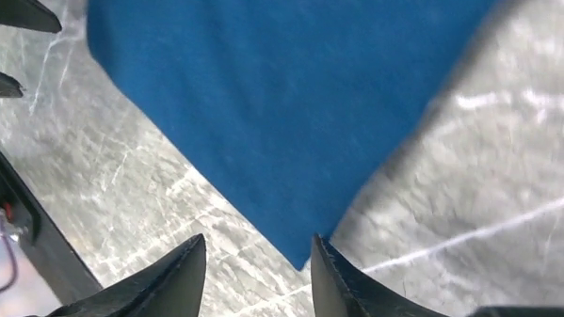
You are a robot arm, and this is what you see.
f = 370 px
TCP advance needed to reach the blue cloth at pixel (286,82): 8 cm
the blue cloth at pixel (286,82) L/R of the gripper: right
